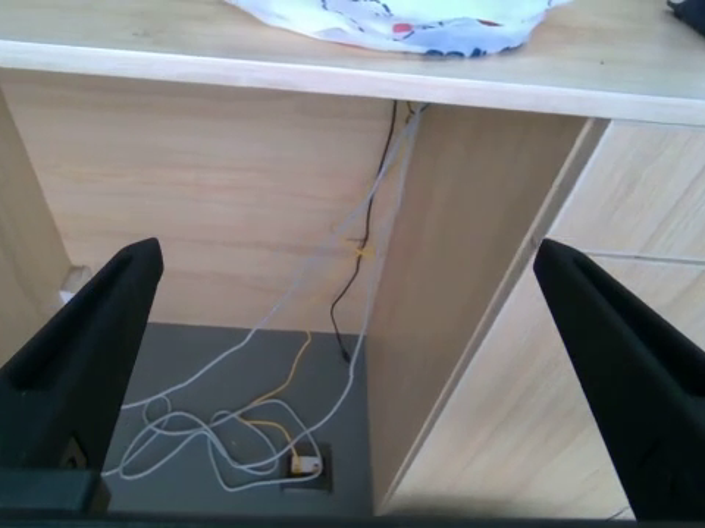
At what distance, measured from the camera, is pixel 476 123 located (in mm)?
632

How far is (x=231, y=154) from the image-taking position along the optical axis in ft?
3.178

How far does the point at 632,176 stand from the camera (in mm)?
423

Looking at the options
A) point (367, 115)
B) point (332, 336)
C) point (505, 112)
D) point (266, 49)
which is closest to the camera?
point (266, 49)

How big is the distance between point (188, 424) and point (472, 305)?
83.8cm

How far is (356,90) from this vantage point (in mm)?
353

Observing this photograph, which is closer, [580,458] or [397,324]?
[580,458]

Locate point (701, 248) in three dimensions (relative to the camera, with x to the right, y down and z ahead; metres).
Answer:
(0.323, -0.014, 0.484)

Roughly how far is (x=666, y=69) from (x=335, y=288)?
901 millimetres

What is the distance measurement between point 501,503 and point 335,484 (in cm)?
36.2

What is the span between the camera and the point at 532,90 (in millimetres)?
362

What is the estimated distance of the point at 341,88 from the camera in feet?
1.154

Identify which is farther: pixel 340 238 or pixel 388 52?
pixel 340 238

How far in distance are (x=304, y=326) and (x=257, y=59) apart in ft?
3.455

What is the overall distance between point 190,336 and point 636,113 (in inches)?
45.98

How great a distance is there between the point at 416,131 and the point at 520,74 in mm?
549

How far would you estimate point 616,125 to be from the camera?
38.7cm

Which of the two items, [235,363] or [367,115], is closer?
[367,115]

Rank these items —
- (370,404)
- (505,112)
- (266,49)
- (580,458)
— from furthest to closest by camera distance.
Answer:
(370,404)
(580,458)
(505,112)
(266,49)

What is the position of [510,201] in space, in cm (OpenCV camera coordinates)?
(16.2, -6.4, 52.4)

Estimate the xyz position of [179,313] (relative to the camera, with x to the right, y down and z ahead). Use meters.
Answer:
(-0.458, 0.132, 1.297)

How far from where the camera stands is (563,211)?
44.6 centimetres

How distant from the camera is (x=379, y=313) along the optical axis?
3.788ft
